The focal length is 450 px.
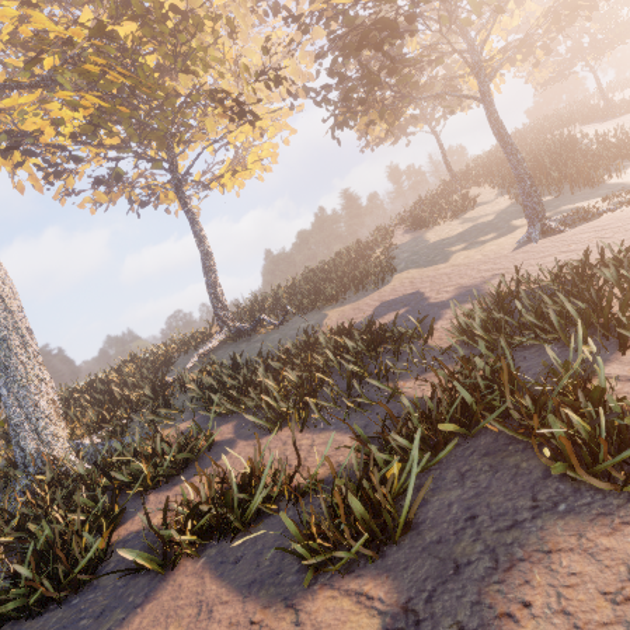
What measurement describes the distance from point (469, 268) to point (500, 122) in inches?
265

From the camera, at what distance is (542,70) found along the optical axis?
34.6 meters

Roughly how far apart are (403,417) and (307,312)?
1505 centimetres

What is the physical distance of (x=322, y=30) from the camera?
63.3ft

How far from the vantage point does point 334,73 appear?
17940 mm

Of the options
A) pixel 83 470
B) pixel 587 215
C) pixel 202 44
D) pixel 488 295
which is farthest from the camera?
pixel 202 44

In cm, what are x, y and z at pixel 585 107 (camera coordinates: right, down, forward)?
(2662, -2045, 4201)

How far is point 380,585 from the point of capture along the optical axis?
5048mm

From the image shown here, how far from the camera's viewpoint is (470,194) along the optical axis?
3214 centimetres

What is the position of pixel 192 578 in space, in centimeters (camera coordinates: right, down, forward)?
(-169, 365, 656)

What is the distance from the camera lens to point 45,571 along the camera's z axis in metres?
7.81

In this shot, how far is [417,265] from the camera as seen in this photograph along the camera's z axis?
72.7ft

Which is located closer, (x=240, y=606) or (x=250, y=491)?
(x=240, y=606)

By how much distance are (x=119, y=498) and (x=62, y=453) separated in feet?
11.4

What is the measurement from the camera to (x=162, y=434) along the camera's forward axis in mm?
11041

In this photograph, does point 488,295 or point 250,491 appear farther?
point 488,295

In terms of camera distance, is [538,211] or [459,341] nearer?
[459,341]

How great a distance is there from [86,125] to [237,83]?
21.2 feet

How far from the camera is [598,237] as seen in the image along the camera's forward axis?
588 inches

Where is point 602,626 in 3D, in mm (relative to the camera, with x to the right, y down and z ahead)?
(2369, 2544, 3767)

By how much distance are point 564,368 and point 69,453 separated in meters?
11.8

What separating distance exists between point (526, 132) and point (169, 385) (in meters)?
40.0

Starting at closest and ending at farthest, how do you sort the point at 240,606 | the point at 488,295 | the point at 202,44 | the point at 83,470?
the point at 240,606 → the point at 83,470 → the point at 488,295 → the point at 202,44
